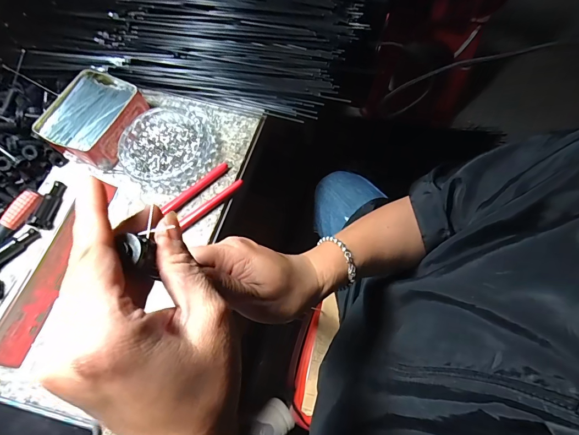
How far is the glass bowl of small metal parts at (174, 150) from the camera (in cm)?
45.5
